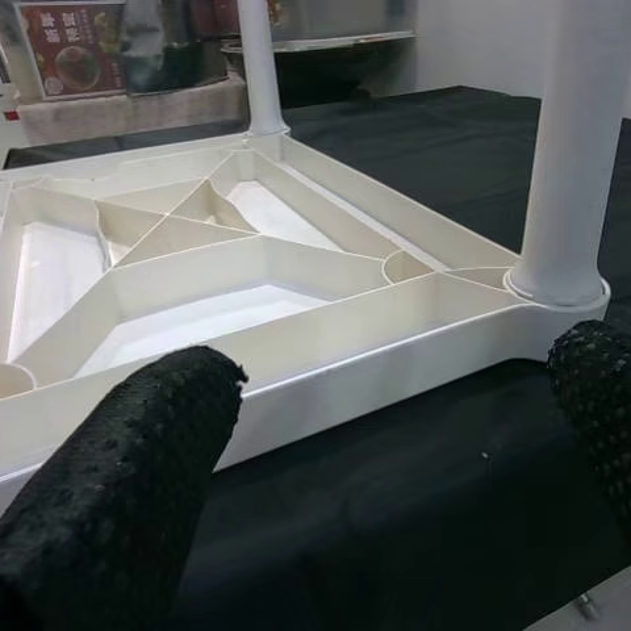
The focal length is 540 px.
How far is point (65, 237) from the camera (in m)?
0.474
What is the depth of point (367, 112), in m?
0.912
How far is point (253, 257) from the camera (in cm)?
37.8
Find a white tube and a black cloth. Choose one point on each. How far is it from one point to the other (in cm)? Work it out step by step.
White tube: pixel (592, 51), depth: about 23.7 cm
Black cloth: pixel (379, 522), depth: about 20.5 cm
Offset across the image: about 21.7 cm
Depth offset = 23.7 - 20.5 = 3.2 cm
Distance = sqrt(offset across the image^2 + depth offset^2) = sqrt(21.7^2 + 3.2^2) = 21.9 cm
